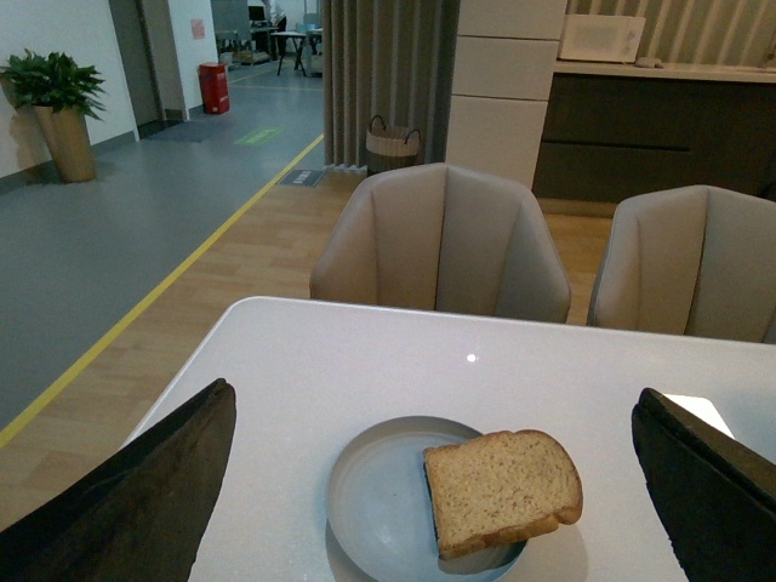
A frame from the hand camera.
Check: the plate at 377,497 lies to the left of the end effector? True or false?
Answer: true
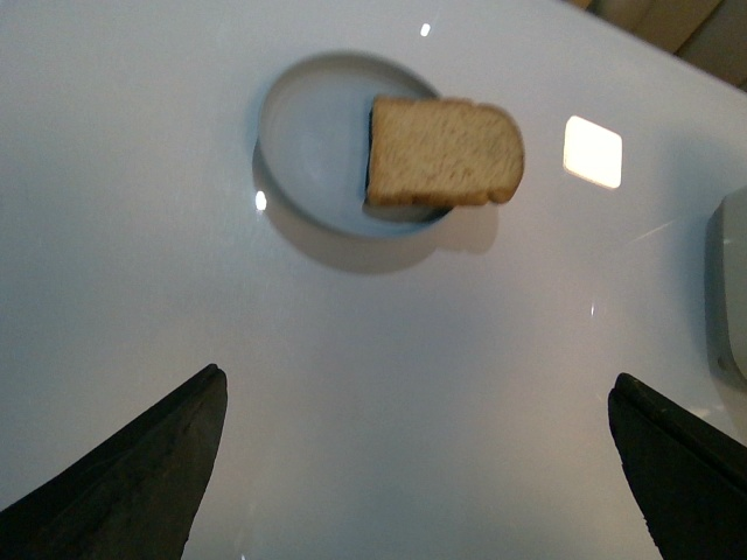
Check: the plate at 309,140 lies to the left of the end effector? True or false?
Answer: true
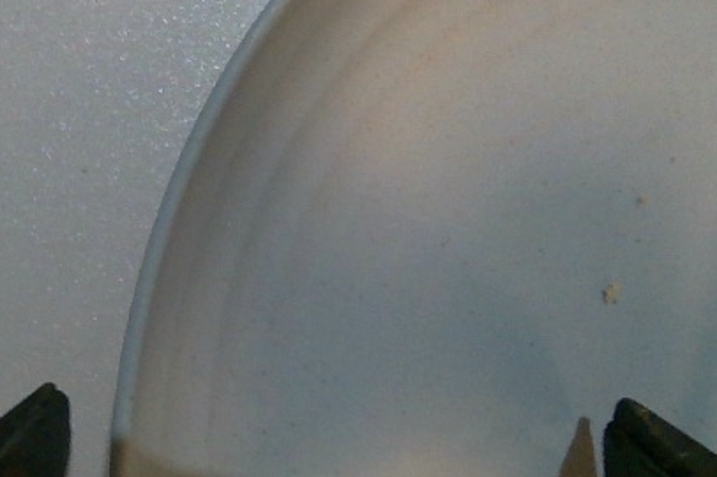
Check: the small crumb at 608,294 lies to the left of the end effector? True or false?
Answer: false
